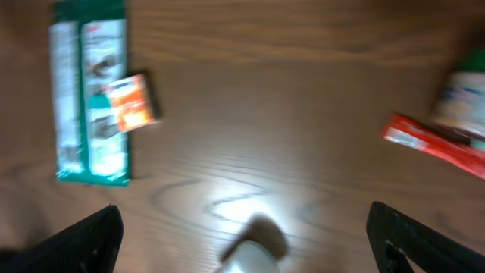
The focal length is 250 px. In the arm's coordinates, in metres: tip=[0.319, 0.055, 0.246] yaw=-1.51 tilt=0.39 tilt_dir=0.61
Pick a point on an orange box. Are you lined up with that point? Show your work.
Orange box: pixel (126, 92)
Where the gripper would land: (279, 142)
Offset right in the picture ≈ -0.216 m
Offset up in the picture ≈ 0.069 m
Picture right, in the arm's axes = (cos(yaw), sin(yaw)) = (cos(-1.51), sin(-1.51)) = (0.061, -0.998)
Picture up, in the arm's axes = (-sin(yaw), cos(yaw)) = (0.998, 0.061)
Move = offset right · picture right + offset up · picture up = -0.216 · (0.061, -0.998) + 0.069 · (0.998, 0.061) = (0.056, 0.220) m
New position = tip + move = (0.319, 0.055) + (0.056, 0.220) = (0.375, 0.275) m
Distance to move = √(0.056² + 0.220²) = 0.227 m
Lined up (within 0.02 m)? 0.227 ≥ 0.02, so no
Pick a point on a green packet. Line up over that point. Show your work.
Green packet: pixel (88, 29)
Where the gripper would land: (279, 142)
Offset right in the picture ≈ -0.298 m
Offset up in the picture ≈ 0.168 m
Picture right, in the arm's axes = (cos(yaw), sin(yaw)) = (cos(-1.51), sin(-1.51)) = (0.061, -0.998)
Picture up, in the arm's axes = (-sin(yaw), cos(yaw)) = (0.998, 0.061)
Move = offset right · picture right + offset up · picture up = -0.298 · (0.061, -0.998) + 0.168 · (0.998, 0.061) = (0.149, 0.308) m
New position = tip + move = (0.319, 0.055) + (0.149, 0.308) = (0.468, 0.363) m
Distance to move = √(0.149² + 0.308²) = 0.342 m
Lined up before the move (within 0.02 m)? 0.342 ≥ 0.02, so no
